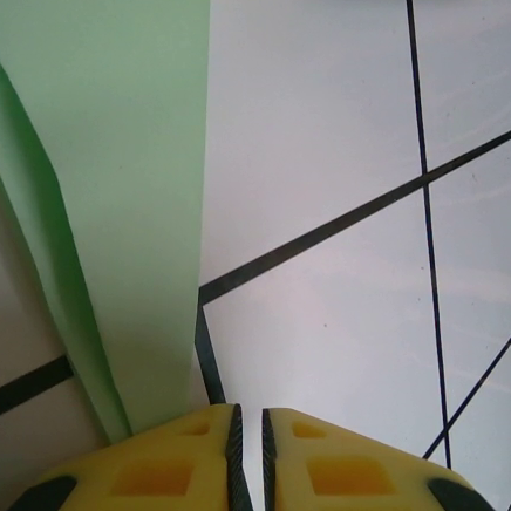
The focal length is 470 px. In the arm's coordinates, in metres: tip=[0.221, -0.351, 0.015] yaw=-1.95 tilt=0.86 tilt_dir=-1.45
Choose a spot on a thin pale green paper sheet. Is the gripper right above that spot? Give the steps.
Thin pale green paper sheet: pixel (102, 54)
Spot straight below the gripper: (225, 416)
Error right in the picture ~ -0.028 m
Error up in the picture ~ 0.067 m
Picture right, in the arm's axes = (cos(yaw), sin(yaw)) = (cos(-1.95), sin(-1.95)) = (-0.370, -0.929)
Picture up, in the arm's axes = (-sin(yaw), cos(yaw)) = (0.929, -0.370)
Move = error right * picture right + error up * picture up = -0.028 * (-0.370, -0.929) + 0.067 * (0.929, -0.370) = (0.073, 0.001) m
Target = tip + move = (0.221, -0.351) + (0.073, 0.001) = (0.294, -0.350) m
Distance to move = sqrt(0.073**2 + 0.001**2) = 0.073 m
Lined up (within 0.02 m)? 0.073 >= 0.02, so no
